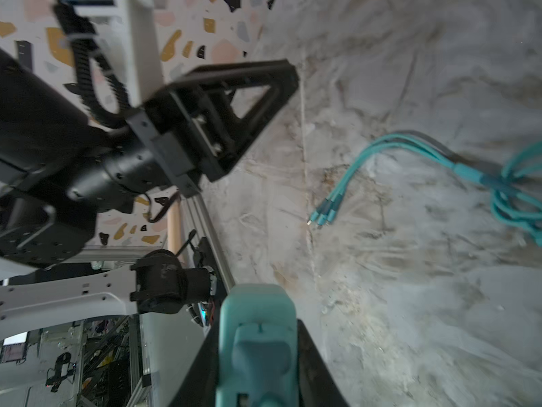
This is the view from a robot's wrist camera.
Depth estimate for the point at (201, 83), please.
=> From the lens, the point at (201, 83) is about 13.7 centimeters away.
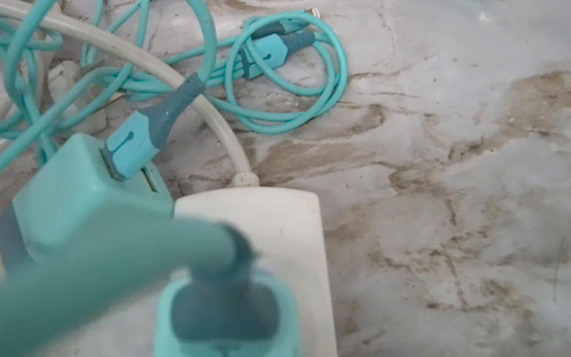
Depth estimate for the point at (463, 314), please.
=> From the lens, the point at (463, 314) is about 16.5 centimeters away.
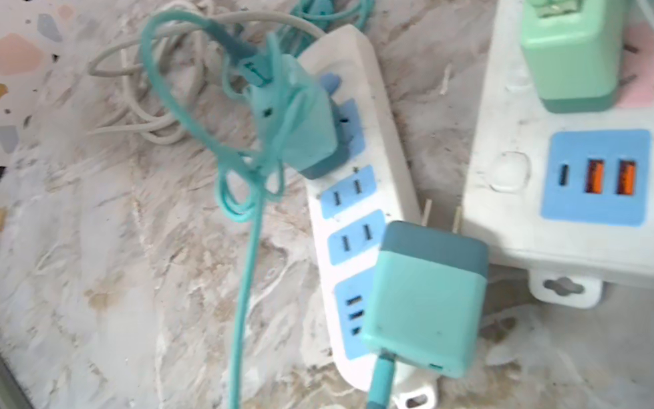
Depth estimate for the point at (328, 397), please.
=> From the lens, the point at (328, 397) is about 23.2 centimeters away.
